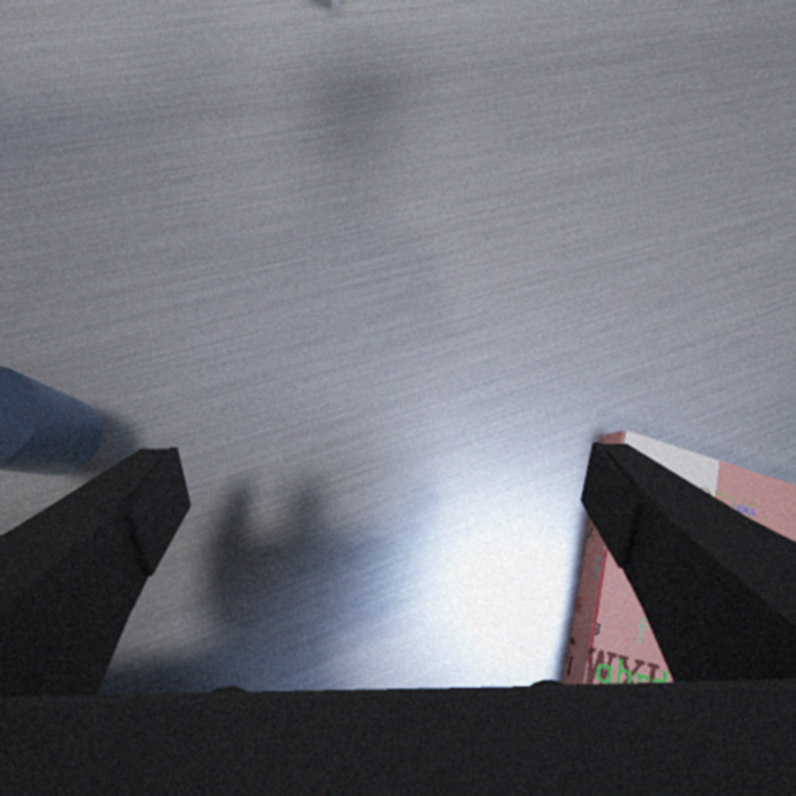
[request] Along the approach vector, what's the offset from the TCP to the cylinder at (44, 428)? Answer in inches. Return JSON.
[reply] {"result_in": 1.1}
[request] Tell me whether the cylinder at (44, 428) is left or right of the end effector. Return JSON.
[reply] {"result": "left"}
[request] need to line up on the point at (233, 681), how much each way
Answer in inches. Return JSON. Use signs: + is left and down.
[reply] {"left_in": 2.2, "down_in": 3.9}
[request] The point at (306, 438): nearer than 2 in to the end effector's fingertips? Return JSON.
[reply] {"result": false}
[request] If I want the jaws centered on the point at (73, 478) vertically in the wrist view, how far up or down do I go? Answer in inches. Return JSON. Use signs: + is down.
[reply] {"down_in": 1.4}
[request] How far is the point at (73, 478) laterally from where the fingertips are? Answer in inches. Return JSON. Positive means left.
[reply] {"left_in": 4.6}
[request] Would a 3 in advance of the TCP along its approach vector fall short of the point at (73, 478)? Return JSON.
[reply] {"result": false}
